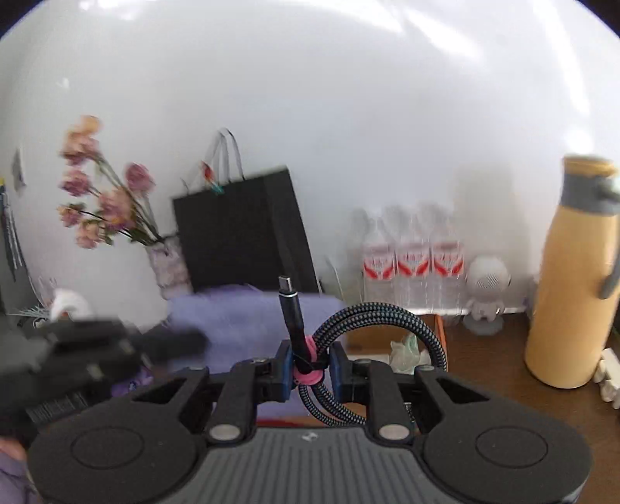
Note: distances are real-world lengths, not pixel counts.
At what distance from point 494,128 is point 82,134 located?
0.70 meters

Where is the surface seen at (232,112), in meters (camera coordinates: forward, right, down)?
(0.521, -0.163, -0.354)

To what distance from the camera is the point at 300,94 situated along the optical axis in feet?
1.52

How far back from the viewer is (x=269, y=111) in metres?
0.50

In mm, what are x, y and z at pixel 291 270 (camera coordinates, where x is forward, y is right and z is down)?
(524, -33, -18)

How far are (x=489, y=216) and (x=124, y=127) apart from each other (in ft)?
3.10

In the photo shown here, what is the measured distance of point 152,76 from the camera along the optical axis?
53.0 cm

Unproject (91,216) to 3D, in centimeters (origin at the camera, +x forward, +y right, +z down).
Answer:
(56.3, -55.4, -16.1)

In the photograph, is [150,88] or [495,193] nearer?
[495,193]

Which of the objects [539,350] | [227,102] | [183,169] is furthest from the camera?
[183,169]

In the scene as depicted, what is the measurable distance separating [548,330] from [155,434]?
45.0 centimetres

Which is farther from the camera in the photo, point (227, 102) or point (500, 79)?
point (227, 102)

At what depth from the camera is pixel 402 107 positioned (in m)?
0.42

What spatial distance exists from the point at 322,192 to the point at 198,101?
366 mm

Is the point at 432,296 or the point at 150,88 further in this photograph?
the point at 150,88

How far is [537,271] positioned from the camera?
0.44 meters

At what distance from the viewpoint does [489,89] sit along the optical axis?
0.34 meters

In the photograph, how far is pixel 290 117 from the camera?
491 millimetres

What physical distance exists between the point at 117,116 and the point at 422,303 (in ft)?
3.13

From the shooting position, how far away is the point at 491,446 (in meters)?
0.04

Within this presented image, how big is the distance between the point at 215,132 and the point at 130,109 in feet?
1.14

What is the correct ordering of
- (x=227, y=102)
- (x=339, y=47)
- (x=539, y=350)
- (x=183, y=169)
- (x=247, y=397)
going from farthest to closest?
(x=183, y=169) → (x=227, y=102) → (x=339, y=47) → (x=539, y=350) → (x=247, y=397)

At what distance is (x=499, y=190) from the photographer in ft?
1.36
